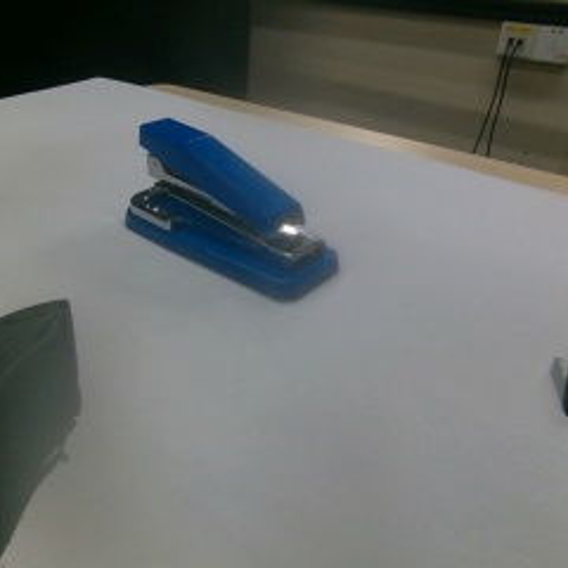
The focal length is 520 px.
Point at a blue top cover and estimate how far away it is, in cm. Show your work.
Location: (199, 159)
Edges: (210, 193), (236, 153)
Size in the image = √((236 - 210)² + (193 - 153)²) = 48 px
Real size ≈ 2.7 cm
Distance = focal length · real size / size in the image = 520 · 2.7 / 48 = 29.2 cm
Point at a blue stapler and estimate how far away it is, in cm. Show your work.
Location: (214, 211)
Edges: (205, 264), (253, 168)
Size in the image = √((253 - 205)² + (264 - 168)²) = 107 px
Real size ≈ 5.7 cm
Distance = focal length · real size / size in the image = 520 · 5.7 / 107 = 27.7 cm
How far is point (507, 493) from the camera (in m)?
0.168
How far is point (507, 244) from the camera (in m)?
0.308
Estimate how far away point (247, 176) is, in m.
0.272
